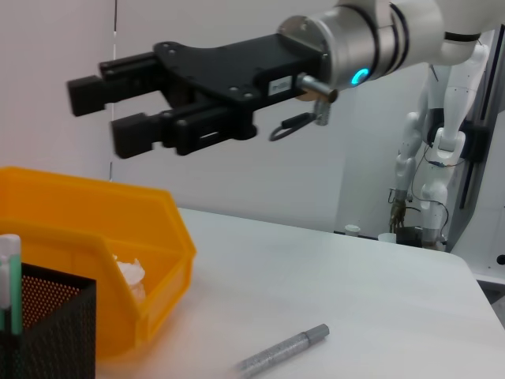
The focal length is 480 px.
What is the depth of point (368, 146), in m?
2.56
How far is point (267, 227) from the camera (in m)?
0.78
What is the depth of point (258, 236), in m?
0.73
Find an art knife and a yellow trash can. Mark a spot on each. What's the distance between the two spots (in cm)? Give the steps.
Art knife: pixel (284, 351), depth ≈ 42.9 cm
Yellow trash can: pixel (95, 236), depth ≈ 36.2 cm
Gap in the image plane ≈ 18.3 cm
Depth gap = 42.9 - 36.2 = 6.7 cm
Total distance = sqrt(gap in the image plane^2 + depth gap^2) = sqrt(18.3^2 + 6.7^2) = 19.5 cm
